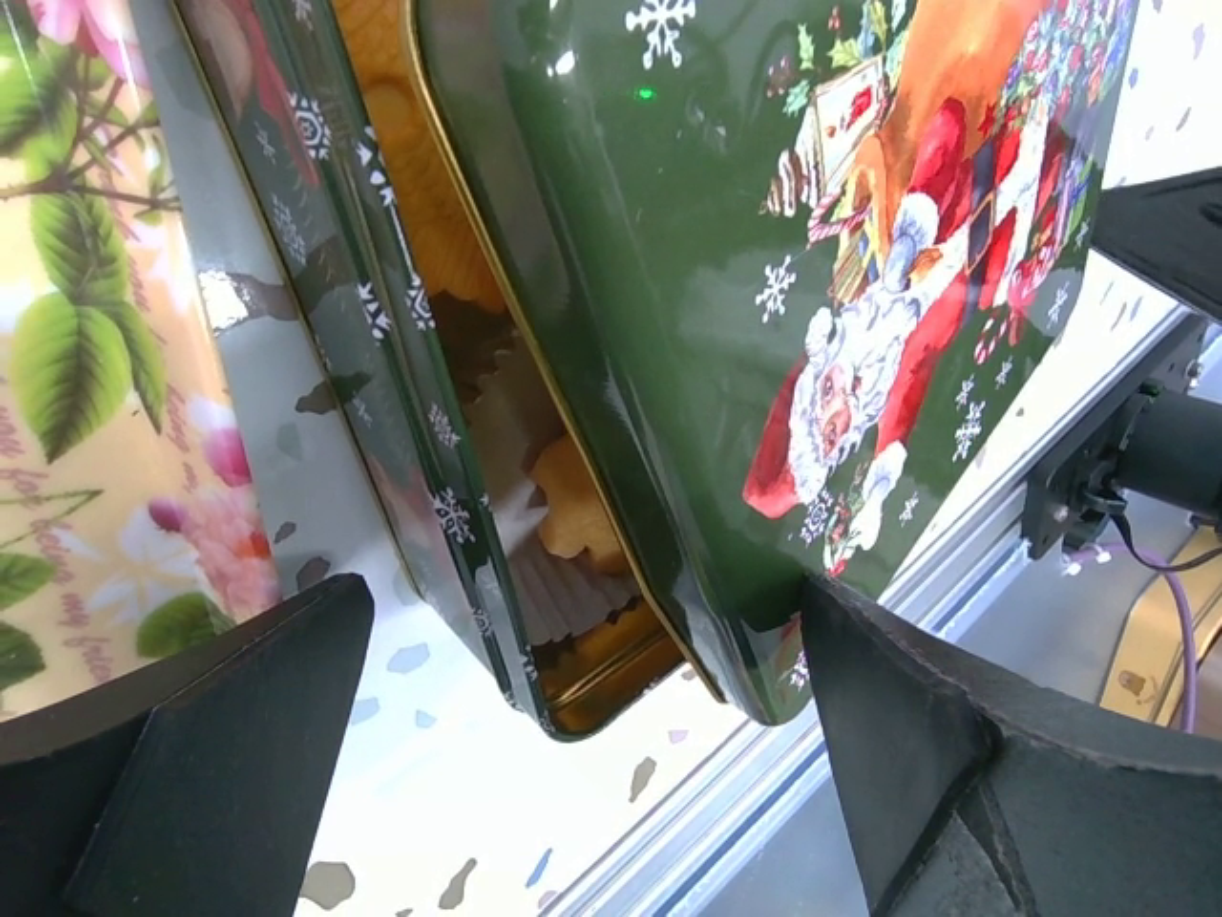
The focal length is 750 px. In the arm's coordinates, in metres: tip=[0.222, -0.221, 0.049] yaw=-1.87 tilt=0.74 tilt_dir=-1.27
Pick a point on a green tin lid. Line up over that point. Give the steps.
Green tin lid: at (671, 289)
Where the gripper would land: (582, 587)
Gap right in the image ≈ -0.009 m, after correcting for the viewing angle (in raw pixels, the point is right of the landing spot)
Gap up in the image ≈ 0.066 m
Image right, in the arm's axes = (cos(yaw), sin(yaw)) = (cos(-1.87), sin(-1.87)) = (-0.295, -0.956)
Image up, in the arm's axes = (-sin(yaw), cos(yaw)) = (0.956, -0.295)
Move = gap right × image right + gap up × image up = -0.009 × (-0.295, -0.956) + 0.066 × (0.956, -0.295) = (0.066, -0.011) m
Goal = tip + move = (0.222, -0.221) + (0.066, -0.011) = (0.288, -0.232) m
Length of the move = √(0.066² + (-0.011)²) = 0.067 m
Lined up before the move (within 0.02 m)? 0.067 ≥ 0.02, so no
